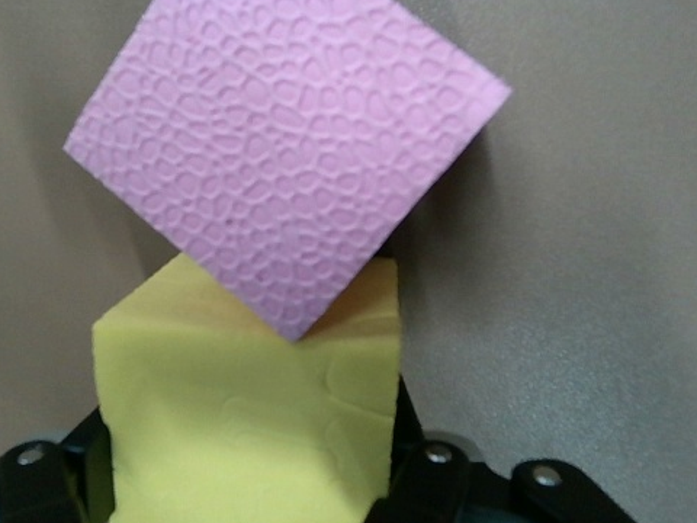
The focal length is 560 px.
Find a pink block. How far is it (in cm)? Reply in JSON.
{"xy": [276, 112], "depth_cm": 9.8}
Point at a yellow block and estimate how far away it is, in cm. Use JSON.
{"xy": [251, 436], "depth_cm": 11.6}
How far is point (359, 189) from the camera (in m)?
0.10
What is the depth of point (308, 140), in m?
0.10
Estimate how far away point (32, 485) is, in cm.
10.2
